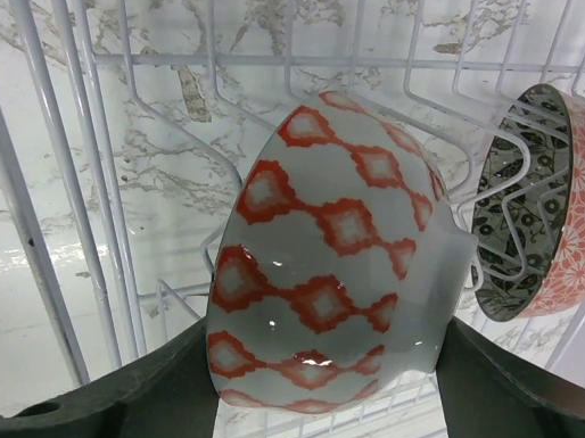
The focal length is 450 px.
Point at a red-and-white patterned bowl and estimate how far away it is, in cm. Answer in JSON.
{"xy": [343, 262], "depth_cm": 11.3}
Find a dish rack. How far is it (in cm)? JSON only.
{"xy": [452, 68], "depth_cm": 24.4}
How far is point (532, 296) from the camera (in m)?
0.19
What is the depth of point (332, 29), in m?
0.20
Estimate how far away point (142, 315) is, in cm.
25.2
